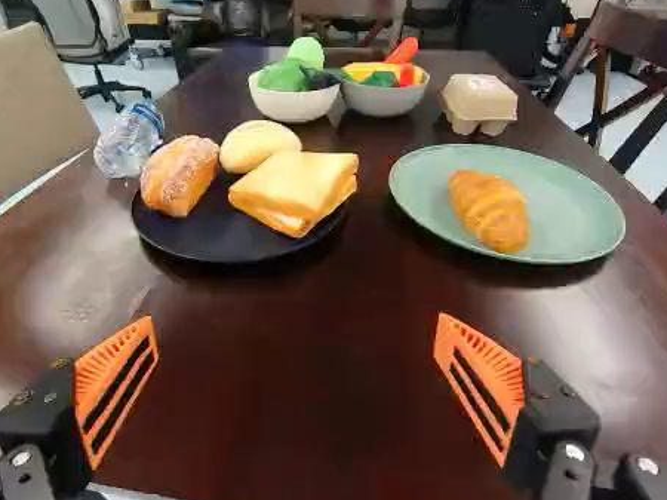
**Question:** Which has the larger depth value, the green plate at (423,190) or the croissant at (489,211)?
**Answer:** That would be the green plate.

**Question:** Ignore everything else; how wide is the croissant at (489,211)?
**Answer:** Maybe 6.6 centimetres.

